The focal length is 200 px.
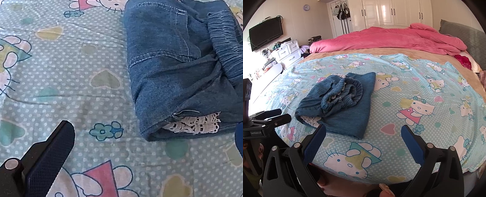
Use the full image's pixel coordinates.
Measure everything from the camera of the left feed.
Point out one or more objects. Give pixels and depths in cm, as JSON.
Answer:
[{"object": "cartoon-cat bedsheet", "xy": [9, 44], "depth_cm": 22.1}, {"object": "blue denim pants", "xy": [186, 57], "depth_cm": 16.9}]

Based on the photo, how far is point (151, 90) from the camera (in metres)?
0.149

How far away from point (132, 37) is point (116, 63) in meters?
0.041

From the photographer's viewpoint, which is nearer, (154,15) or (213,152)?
(213,152)

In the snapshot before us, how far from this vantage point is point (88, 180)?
0.534 ft

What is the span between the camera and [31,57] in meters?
0.215

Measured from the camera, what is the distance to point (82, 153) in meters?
0.170

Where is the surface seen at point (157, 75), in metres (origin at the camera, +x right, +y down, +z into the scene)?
(0.028, -0.018, 0.152)

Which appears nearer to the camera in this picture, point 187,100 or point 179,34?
point 187,100

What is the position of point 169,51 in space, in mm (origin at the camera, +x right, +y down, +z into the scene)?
(43, -42, 171)

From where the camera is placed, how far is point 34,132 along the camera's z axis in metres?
0.174

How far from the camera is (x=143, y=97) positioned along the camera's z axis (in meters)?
0.154

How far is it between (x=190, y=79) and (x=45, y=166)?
12.2cm

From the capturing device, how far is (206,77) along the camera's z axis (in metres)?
0.153

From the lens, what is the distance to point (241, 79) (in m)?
0.164

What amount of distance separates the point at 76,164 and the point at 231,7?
1.270 ft

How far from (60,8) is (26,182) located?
0.271 metres

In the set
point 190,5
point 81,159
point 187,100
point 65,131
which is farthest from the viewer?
point 190,5
